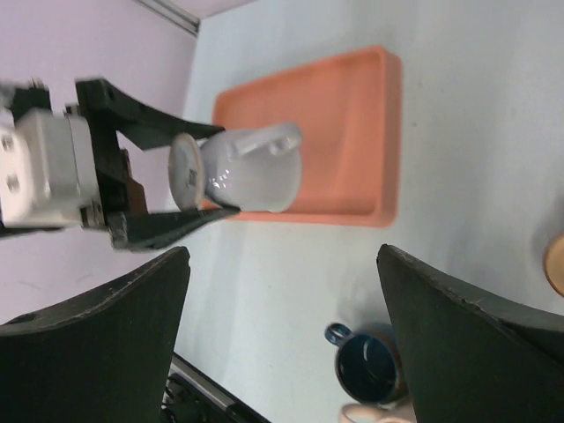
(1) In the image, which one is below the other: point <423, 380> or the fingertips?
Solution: Point <423, 380>.
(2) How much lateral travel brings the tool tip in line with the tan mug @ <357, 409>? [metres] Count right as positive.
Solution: +0.082
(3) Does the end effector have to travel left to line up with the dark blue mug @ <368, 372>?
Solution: Nope.
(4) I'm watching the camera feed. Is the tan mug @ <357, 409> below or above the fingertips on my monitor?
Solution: Below.
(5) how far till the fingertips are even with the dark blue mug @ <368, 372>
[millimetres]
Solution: 27
